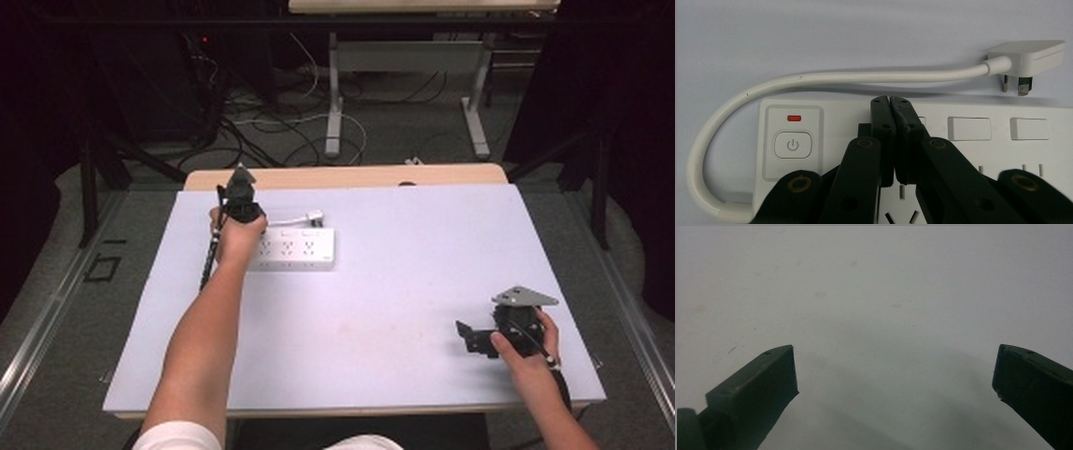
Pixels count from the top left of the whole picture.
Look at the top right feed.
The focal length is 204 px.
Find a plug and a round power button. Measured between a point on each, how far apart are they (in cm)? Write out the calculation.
Plug: at (1032, 55), depth: about 12.5 cm
Round power button: at (793, 145), depth: about 10.4 cm
Gap across the image: about 15.0 cm
Depth gap = 12.5 - 10.4 = 2.1 cm
Total distance = sqrt(gap across the image^2 + depth gap^2) = sqrt(15.0^2 + 2.1^2) = 15.1 cm
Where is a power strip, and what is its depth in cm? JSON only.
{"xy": [999, 156], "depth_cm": 12.5}
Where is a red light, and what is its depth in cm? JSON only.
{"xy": [794, 117], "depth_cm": 10.5}
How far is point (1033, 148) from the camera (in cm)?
13.0
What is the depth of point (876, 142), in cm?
7.3
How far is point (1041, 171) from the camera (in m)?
0.129
